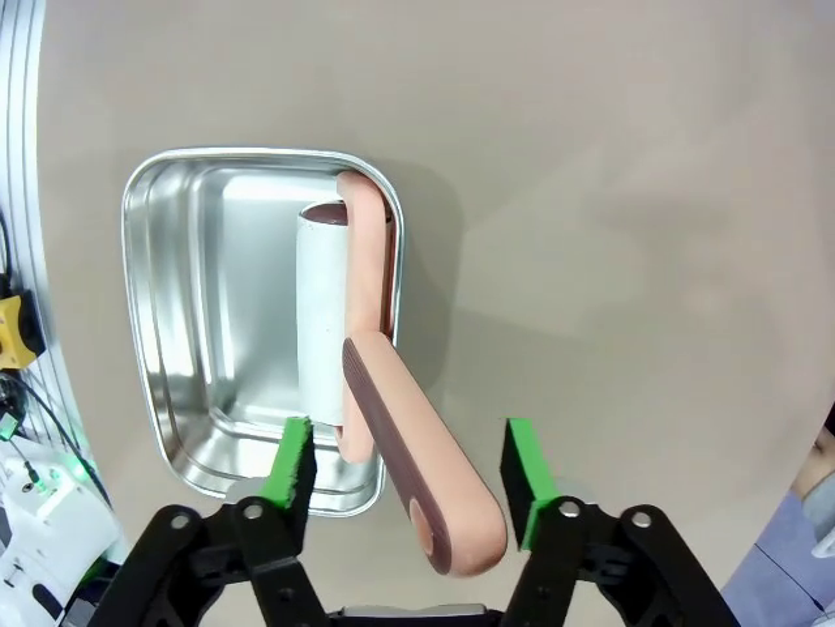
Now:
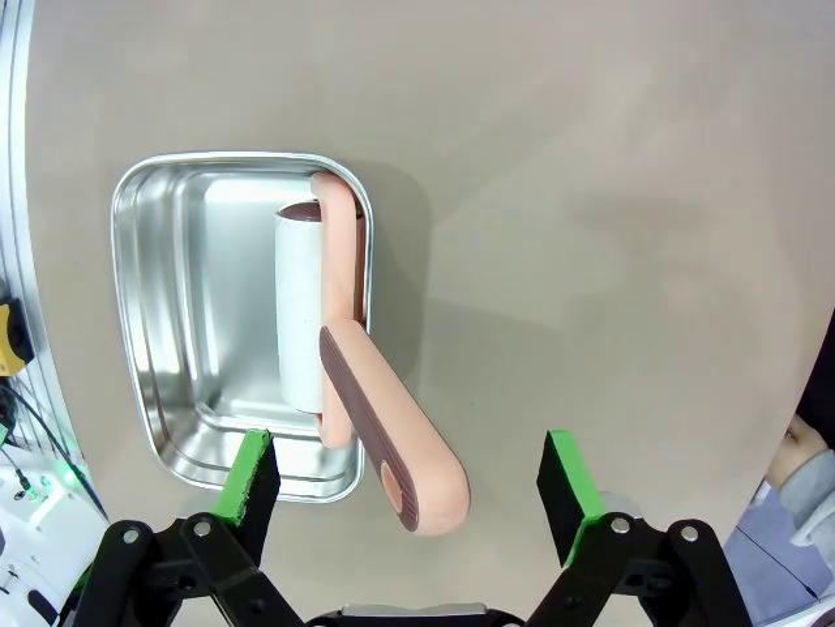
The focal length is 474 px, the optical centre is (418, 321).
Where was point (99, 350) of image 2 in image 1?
[110, 349]
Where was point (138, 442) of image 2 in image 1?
[148, 445]
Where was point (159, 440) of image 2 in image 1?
[170, 446]
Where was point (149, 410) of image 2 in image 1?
[159, 413]
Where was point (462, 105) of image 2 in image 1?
[498, 104]
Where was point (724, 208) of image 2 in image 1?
[763, 221]
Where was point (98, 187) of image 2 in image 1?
[111, 180]
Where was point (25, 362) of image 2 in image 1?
[36, 355]
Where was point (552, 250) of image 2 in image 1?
[588, 260]
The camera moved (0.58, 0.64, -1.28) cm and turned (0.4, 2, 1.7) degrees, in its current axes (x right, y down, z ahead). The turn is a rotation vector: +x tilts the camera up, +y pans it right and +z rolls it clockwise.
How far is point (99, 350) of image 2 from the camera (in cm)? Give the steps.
Same point in image 1: (110, 349)
Lens distortion: too large to triangulate
Depth by eye ≈ 27.5 cm
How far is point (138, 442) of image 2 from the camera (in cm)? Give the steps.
Same point in image 1: (148, 445)
Lens distortion: too large to triangulate
Depth by eye ≈ 30.3 cm
